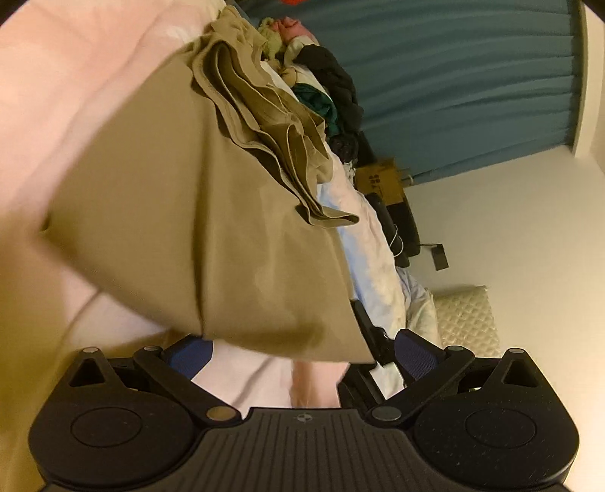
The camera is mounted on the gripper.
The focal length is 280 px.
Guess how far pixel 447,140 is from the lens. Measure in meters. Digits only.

1.60

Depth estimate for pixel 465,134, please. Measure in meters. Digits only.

1.52

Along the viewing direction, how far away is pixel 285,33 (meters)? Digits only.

0.94

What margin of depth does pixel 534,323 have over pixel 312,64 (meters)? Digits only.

0.34

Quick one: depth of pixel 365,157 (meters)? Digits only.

1.74

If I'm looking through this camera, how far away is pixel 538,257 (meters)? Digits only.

1.37

